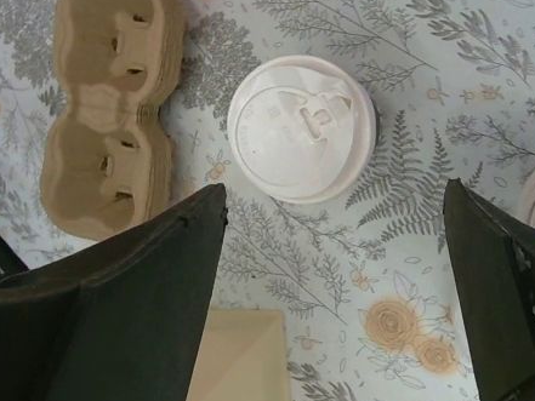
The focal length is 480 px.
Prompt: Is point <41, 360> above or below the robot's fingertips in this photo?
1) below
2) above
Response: 1

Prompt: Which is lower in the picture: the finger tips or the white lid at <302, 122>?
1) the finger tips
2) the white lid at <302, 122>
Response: 1

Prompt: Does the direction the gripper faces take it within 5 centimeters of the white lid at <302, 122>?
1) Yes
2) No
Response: 2

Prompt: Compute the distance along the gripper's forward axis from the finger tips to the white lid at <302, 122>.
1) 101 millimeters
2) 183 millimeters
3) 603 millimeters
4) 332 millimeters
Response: 1

